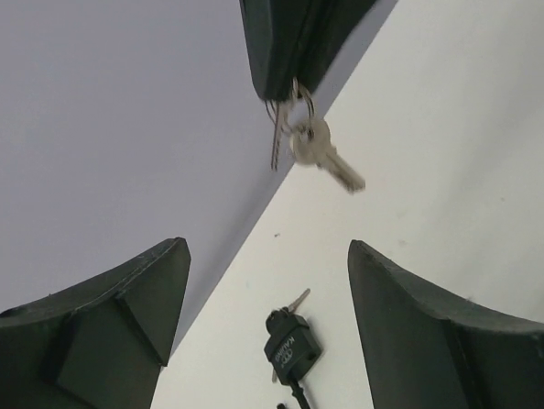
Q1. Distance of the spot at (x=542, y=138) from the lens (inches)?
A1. About 10.7 in.

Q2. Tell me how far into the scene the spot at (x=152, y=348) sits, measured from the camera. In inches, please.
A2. The camera is 4.3 in from the spot at (x=152, y=348).

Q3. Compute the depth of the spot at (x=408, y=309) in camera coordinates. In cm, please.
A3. The spot at (x=408, y=309) sits about 7.8 cm away.

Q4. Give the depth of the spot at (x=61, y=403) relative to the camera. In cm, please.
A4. 6.9 cm from the camera.

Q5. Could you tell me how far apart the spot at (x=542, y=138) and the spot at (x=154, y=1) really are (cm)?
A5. I get 45.2 cm.

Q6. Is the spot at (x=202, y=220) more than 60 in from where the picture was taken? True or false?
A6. false

